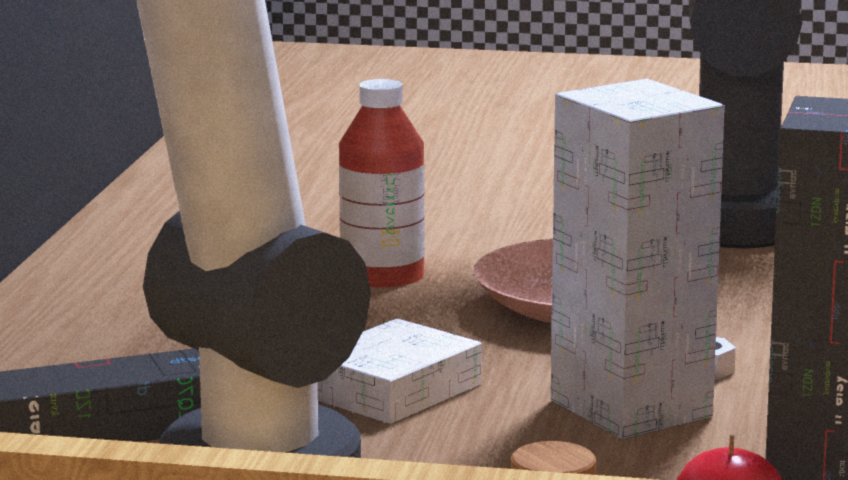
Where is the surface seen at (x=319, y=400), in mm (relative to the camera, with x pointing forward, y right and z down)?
(1476, -64, 98)

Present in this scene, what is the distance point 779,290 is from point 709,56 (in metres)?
0.471

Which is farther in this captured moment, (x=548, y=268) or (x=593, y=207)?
(x=548, y=268)

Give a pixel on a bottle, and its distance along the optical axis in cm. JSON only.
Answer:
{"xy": [383, 187], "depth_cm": 166.3}

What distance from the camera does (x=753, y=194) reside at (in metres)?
1.776

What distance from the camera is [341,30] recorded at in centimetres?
240.1

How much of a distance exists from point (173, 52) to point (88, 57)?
660 mm

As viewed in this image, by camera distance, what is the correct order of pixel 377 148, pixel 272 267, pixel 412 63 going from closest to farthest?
pixel 272 267 → pixel 377 148 → pixel 412 63

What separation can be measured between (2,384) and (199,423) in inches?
5.23

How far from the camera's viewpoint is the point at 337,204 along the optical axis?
73.90 inches

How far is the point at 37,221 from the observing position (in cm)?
177.3

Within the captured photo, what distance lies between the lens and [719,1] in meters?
1.720

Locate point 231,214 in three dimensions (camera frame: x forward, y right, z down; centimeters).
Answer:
(125.9, -10.1, -1.3)

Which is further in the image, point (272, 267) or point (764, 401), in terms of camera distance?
point (764, 401)

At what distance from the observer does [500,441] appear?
1.417 m

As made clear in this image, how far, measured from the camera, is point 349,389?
145.7 centimetres

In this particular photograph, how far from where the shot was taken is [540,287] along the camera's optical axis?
1669mm

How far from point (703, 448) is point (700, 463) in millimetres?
153
